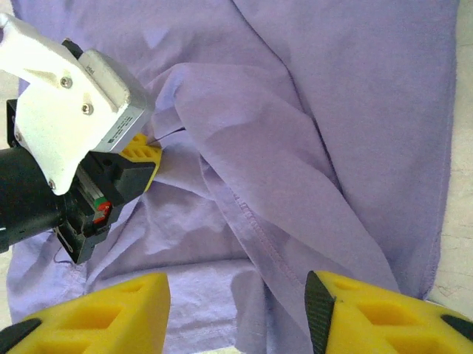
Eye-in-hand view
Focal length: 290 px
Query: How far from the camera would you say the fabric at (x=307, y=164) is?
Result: 21.3 cm.
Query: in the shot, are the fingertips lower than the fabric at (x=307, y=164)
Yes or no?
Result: Yes.
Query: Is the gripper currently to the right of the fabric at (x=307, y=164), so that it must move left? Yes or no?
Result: No.
